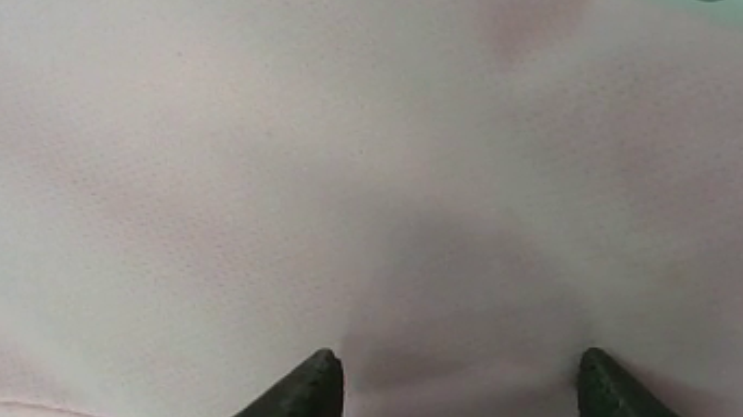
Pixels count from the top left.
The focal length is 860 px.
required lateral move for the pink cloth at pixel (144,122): Left.
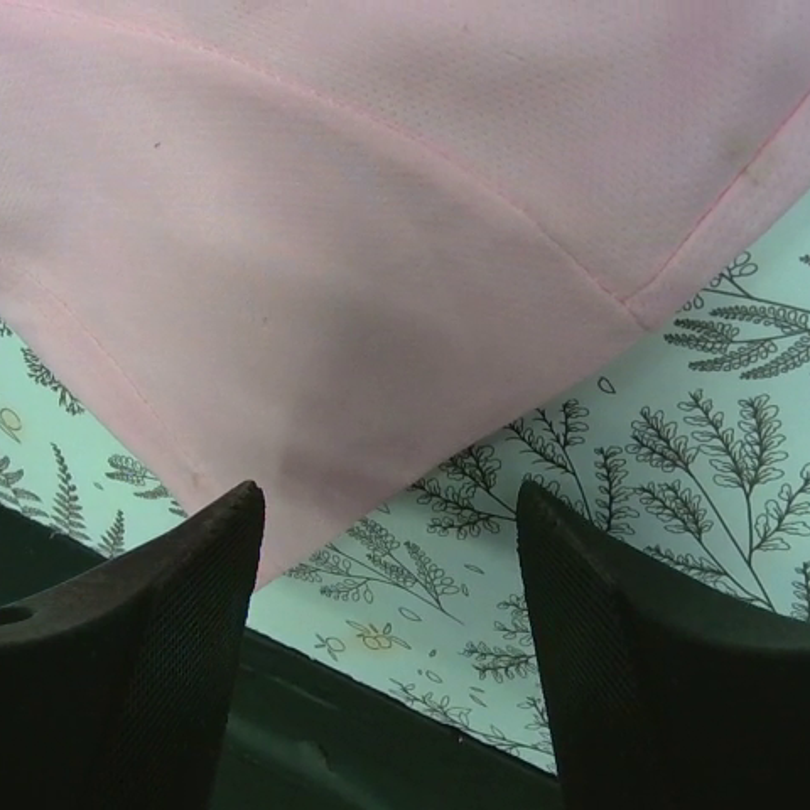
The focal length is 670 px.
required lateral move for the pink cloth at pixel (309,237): Left.
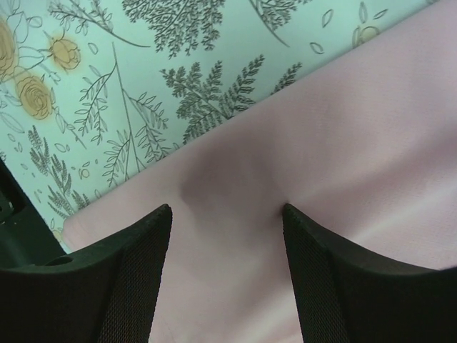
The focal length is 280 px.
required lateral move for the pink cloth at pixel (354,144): Right.
